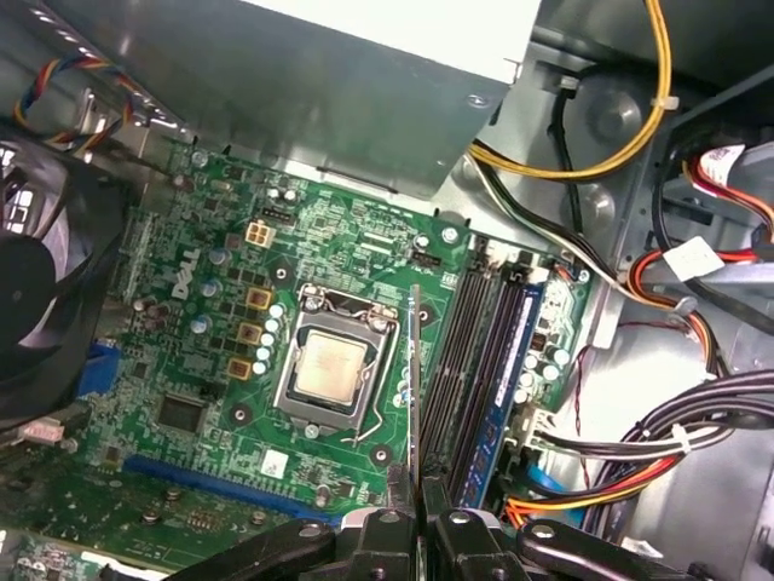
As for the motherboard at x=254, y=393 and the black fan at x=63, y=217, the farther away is the motherboard.
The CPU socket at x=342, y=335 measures 4.9 centimetres across.
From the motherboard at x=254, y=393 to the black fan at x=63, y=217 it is 11.9 centimetres.
